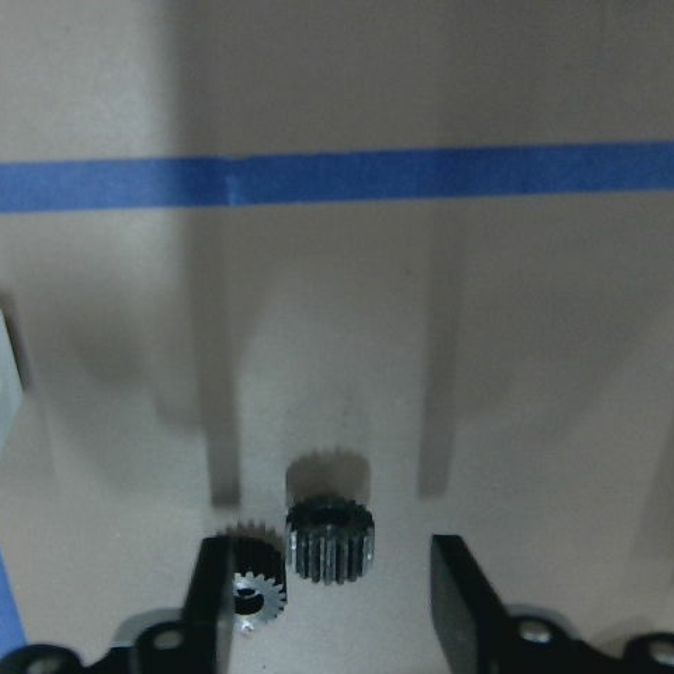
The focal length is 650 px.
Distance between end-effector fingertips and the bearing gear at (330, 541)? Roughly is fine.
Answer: 12 mm.
